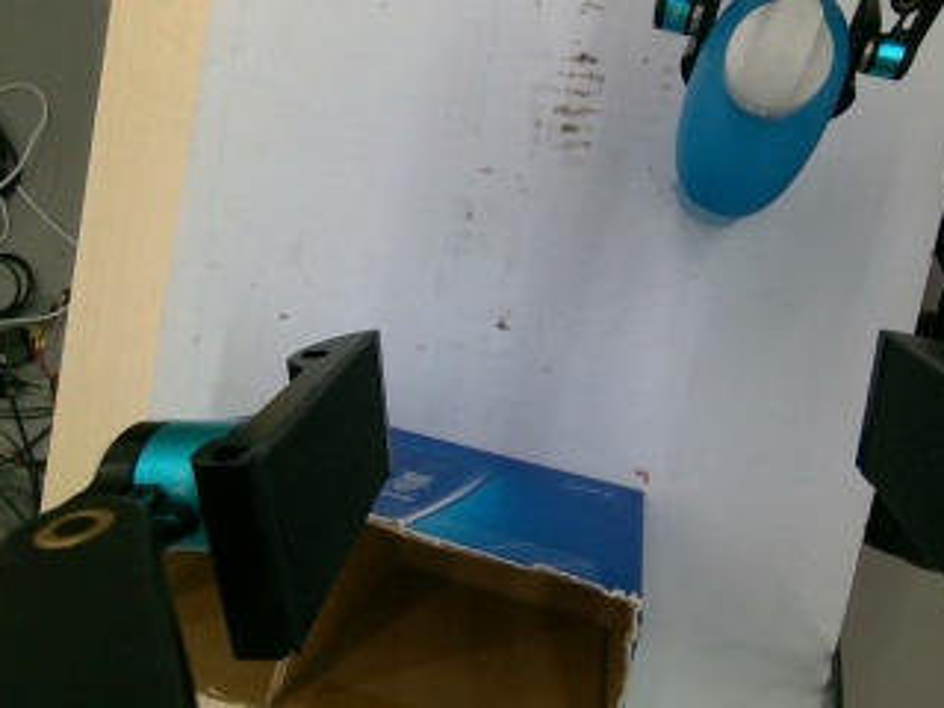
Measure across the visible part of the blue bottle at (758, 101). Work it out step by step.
Actual size ≈ 5.7 cm
Edge pixels: (691, 77), (824, 125)
Apparent size = sqrt((824 - 691)^2 + (125 - 77)^2) = 141 px
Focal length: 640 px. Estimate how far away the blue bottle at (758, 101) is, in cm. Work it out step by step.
Depth = focal length * actual size / apparent size = 640 * 5.7 / 141 = 25.9 cm
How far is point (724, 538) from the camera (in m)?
0.422
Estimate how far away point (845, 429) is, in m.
0.409
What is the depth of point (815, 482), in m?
0.413
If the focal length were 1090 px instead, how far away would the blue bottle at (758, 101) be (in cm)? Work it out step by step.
Depth = focal length * actual size / apparent size = 1090 * 5.7 / 141 = 44.1 cm
